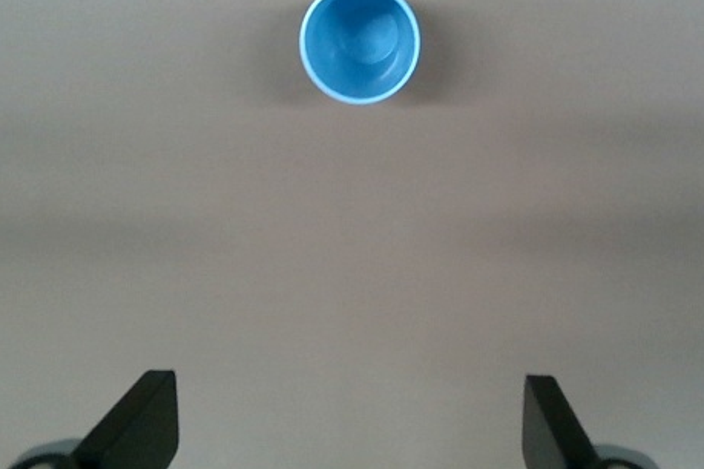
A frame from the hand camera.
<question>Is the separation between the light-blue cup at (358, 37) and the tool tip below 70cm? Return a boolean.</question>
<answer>True</answer>
